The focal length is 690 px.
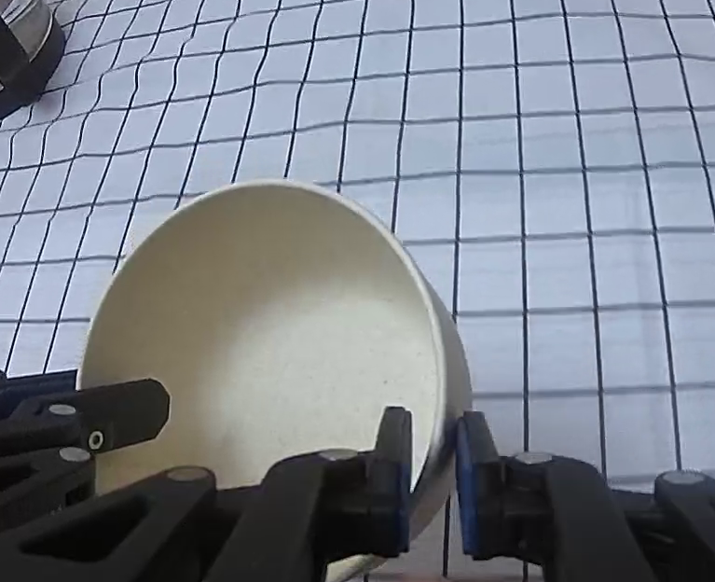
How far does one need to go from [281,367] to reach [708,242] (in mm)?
268

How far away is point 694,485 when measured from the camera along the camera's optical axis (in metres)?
0.084

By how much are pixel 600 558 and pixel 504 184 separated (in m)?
0.352

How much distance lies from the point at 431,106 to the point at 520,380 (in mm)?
198

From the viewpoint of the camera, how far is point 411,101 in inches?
17.79

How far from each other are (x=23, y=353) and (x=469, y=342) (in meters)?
0.296

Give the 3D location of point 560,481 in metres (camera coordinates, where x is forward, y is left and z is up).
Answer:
(0.091, -0.028, -0.027)

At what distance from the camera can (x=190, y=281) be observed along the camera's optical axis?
196 mm

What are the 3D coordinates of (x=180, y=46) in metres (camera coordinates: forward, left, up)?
(0.543, 0.152, 0.202)

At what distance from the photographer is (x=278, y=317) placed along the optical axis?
20.4cm

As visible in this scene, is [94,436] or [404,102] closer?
[94,436]

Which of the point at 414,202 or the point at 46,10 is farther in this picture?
the point at 46,10

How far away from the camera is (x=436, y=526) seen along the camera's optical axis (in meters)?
0.317

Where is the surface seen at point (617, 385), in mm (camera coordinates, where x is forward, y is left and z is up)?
(329, -130, -49)

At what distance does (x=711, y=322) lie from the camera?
13.00 inches

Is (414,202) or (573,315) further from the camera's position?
(414,202)

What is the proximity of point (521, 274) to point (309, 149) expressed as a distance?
16.8 cm

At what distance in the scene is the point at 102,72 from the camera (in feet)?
1.829

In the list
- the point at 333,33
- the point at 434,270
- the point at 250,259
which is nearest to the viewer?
the point at 250,259

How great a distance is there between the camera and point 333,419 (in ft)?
0.634

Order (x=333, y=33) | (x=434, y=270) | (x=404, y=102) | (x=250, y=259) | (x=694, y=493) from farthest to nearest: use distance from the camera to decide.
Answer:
(x=333, y=33)
(x=404, y=102)
(x=434, y=270)
(x=250, y=259)
(x=694, y=493)

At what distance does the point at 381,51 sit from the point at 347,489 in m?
0.430

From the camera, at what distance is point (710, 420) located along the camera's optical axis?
308 mm
